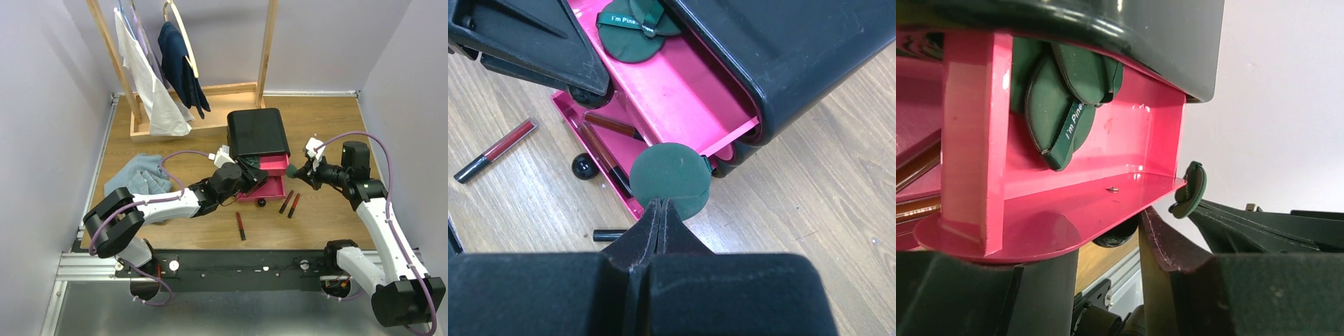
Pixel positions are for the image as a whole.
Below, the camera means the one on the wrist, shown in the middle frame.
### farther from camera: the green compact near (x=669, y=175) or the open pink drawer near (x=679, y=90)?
the open pink drawer

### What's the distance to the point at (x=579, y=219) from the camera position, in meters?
about 0.310 meters

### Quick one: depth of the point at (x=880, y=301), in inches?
about 12.4 inches

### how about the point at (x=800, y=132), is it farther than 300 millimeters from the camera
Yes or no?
yes

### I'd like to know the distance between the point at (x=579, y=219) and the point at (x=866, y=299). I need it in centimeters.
about 34.3 centimeters

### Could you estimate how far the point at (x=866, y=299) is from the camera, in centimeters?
about 31.4 centimeters

